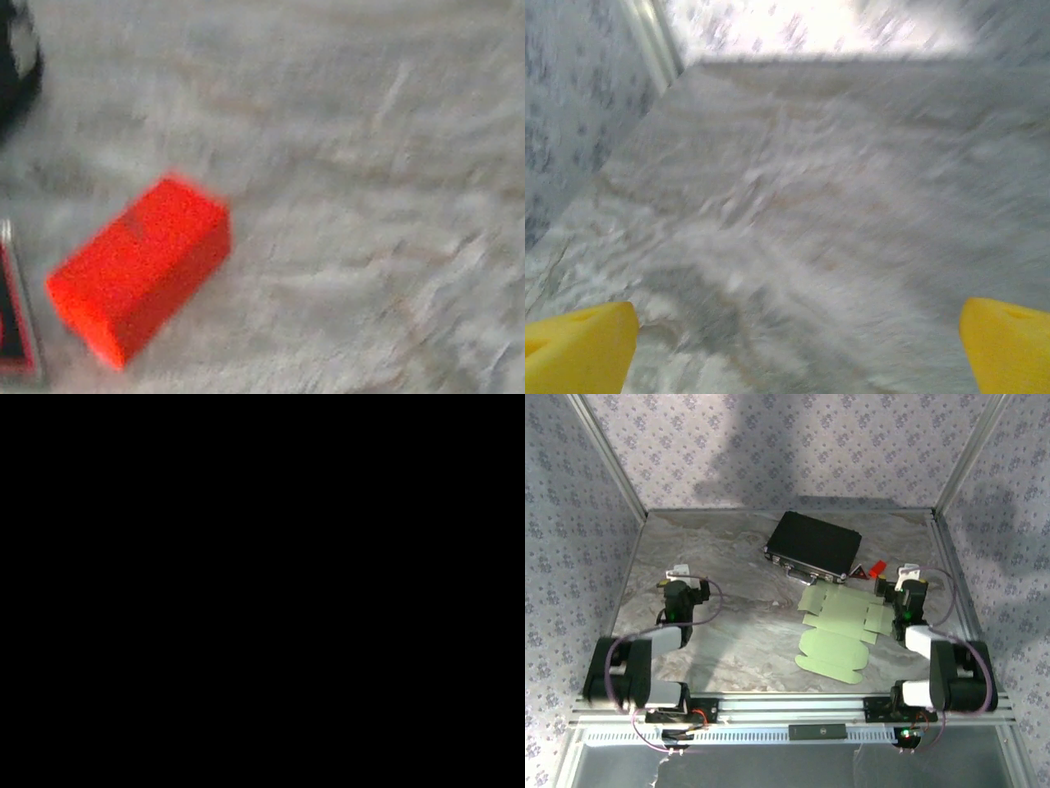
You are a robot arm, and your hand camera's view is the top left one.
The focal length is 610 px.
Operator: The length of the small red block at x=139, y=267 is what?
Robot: About 6.4 centimeters
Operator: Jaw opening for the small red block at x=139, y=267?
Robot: About 3.8 centimeters
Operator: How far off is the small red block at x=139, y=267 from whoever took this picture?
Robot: About 19.7 centimeters
